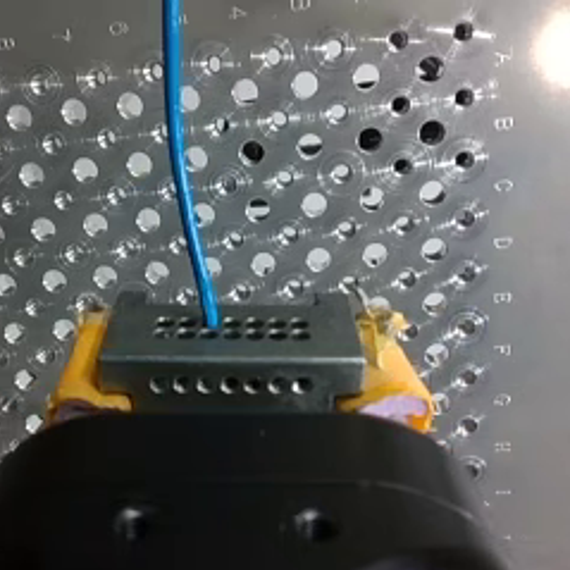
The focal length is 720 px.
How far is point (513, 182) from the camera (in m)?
0.26
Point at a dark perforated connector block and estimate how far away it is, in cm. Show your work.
Location: (277, 363)
Opposite edges: (101, 352), (361, 352)
Span in the image = 361 - 101 = 260 px
True span ~ 4.1 cm
Depth = focal length * true span / span in the image = 720 * 4.1 / 260 = 11.4 cm
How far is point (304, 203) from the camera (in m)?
0.27
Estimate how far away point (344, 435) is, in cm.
8.5
